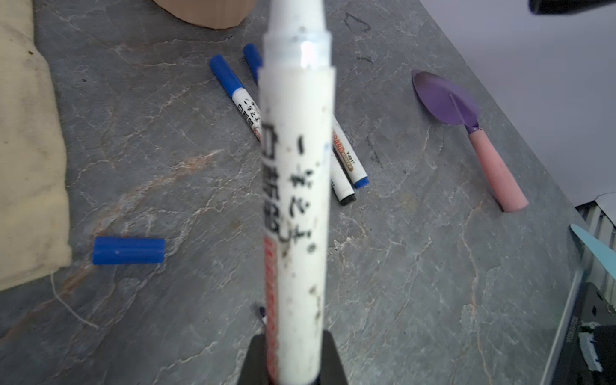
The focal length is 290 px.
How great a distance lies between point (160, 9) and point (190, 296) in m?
0.22

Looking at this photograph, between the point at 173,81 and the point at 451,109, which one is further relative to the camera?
the point at 451,109

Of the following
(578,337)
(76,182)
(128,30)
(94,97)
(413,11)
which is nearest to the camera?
(76,182)

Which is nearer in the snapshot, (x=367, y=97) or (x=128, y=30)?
(x=128, y=30)

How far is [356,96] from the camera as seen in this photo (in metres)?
0.32

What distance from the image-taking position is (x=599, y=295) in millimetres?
397

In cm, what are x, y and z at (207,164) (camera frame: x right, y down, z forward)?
(-7.2, -1.9, 20.2)

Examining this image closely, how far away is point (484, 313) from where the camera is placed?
0.28m

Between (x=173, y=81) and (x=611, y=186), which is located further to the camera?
(x=611, y=186)

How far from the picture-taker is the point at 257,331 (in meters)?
0.18

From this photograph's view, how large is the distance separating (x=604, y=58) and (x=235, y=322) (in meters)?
0.62

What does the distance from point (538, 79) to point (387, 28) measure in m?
0.28

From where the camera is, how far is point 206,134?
8.32 inches

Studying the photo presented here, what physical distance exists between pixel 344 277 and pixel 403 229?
86 millimetres

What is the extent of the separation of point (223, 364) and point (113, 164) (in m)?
0.13

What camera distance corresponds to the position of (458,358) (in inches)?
9.72

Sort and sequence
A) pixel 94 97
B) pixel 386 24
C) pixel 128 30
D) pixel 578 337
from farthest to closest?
pixel 386 24, pixel 578 337, pixel 128 30, pixel 94 97

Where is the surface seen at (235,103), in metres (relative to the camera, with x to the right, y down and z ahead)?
(-0.059, -0.067, 0.230)

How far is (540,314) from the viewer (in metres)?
0.33

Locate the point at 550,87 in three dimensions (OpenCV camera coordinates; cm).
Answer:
(39.8, -16.4, 50.9)

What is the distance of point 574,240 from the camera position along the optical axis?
0.44 meters

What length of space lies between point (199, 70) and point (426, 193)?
24.8 cm

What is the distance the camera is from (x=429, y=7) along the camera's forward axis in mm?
553
